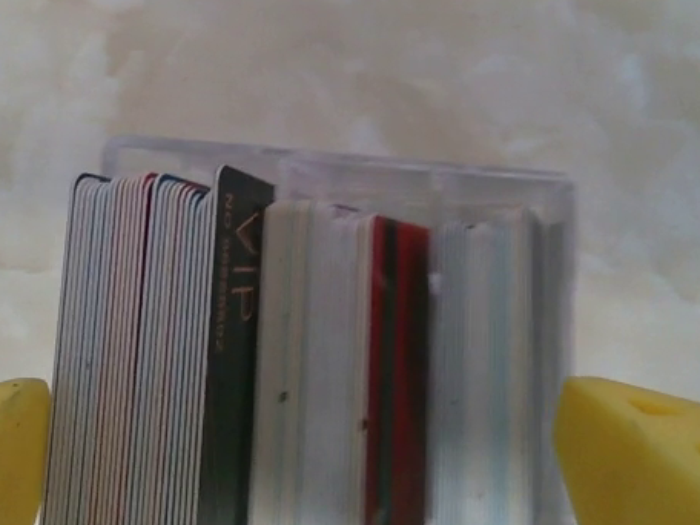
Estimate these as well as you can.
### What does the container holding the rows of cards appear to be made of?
The container appears to be made of clear plastic.

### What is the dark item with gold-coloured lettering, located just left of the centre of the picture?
It is a dark card marked with the letters "VIP".

### Is 3 cm more than the distance from the fingertips to the credit cards at pixel 272,358? (Y/N)
Y

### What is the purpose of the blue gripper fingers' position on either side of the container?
The gripper fingers are yellow, not blue.

